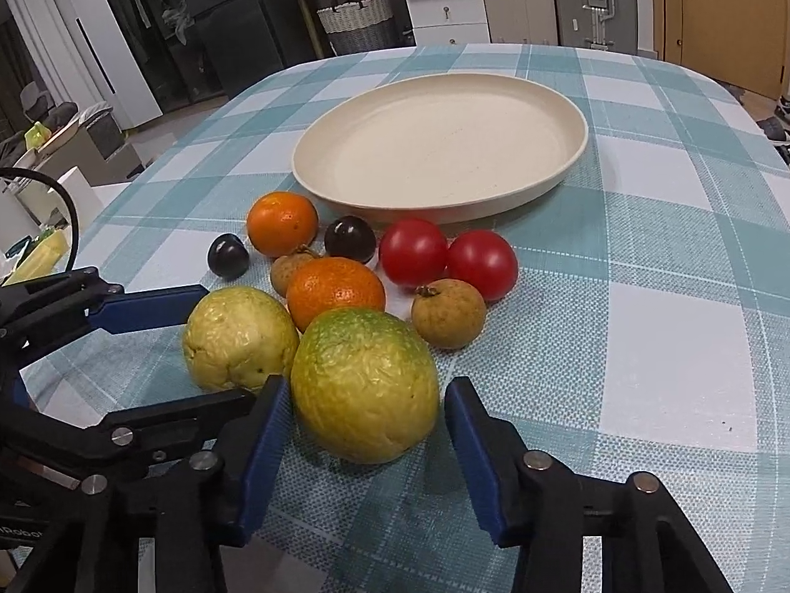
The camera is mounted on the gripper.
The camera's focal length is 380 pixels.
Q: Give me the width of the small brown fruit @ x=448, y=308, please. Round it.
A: 3 centimeters
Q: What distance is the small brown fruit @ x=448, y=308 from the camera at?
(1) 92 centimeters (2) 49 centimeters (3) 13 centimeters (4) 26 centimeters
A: (3) 13 centimeters
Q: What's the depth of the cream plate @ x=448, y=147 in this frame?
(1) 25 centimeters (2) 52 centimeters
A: (1) 25 centimeters
